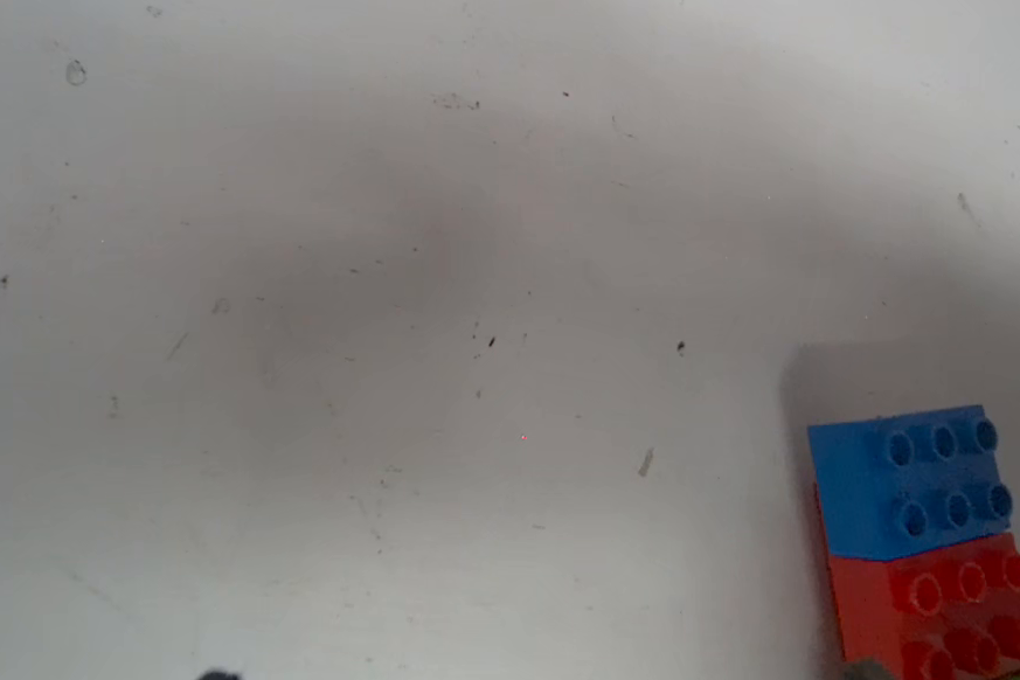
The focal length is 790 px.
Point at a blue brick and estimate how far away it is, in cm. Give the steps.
Pixel: (914, 494)
Edge pixels: (819, 499), (997, 469)
Span in pixels = √((997 − 819)² + (499 − 469)²) = 181 px
Physical span ≈ 4.9 cm
Distance from the camera = focal length × physical span ÷ span in pixels = 790 × 4.9 ÷ 181 = 21.4 cm
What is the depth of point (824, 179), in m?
0.270
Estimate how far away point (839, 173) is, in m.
0.273
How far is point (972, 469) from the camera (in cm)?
21.8
